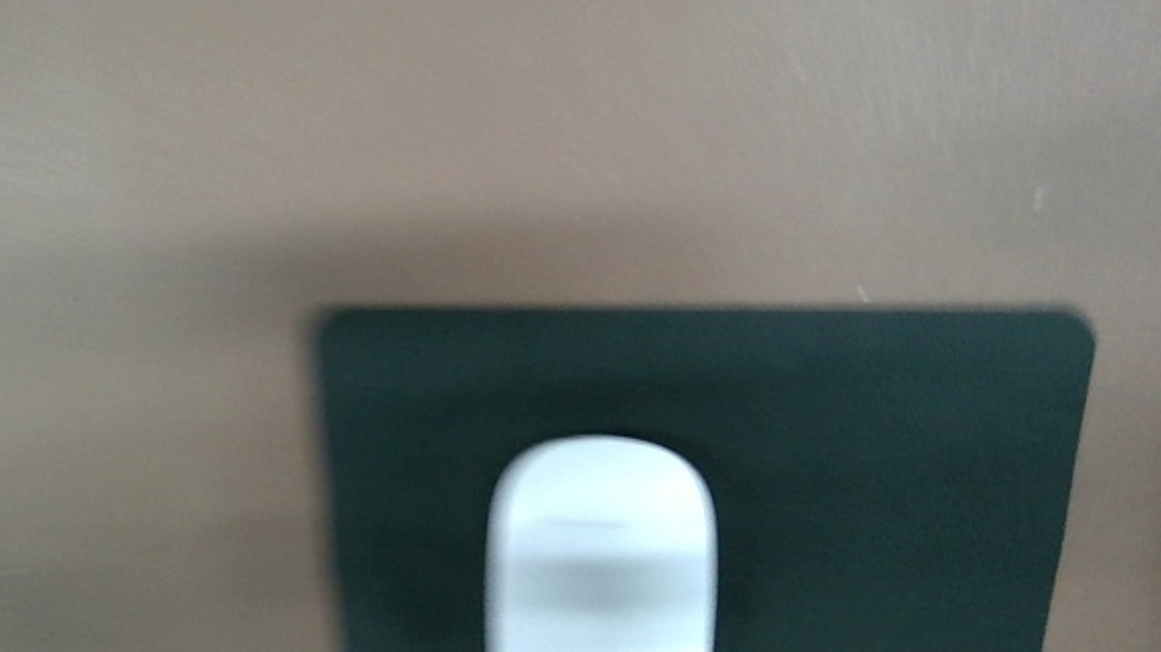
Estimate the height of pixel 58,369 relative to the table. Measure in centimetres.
0.0 cm
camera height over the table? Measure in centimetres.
20.5 cm
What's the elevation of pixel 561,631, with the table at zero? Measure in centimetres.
2.1 cm
